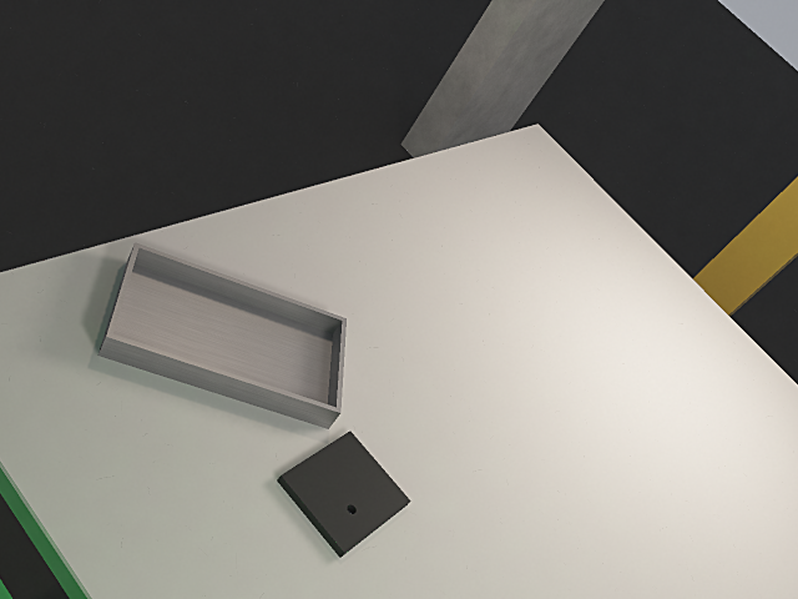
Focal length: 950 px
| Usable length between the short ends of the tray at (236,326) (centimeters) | 22.2 |
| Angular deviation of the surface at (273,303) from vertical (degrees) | 1 |
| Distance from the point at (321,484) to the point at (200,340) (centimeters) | 18.6 |
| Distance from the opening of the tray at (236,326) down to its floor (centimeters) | 2.4 |
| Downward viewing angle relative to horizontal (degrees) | 39 |
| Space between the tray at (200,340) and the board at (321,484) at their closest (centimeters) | 1.5 |
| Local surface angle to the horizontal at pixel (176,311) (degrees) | 0 |
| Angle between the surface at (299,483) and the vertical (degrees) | 90 |
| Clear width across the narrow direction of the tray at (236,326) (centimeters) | 11.7 |
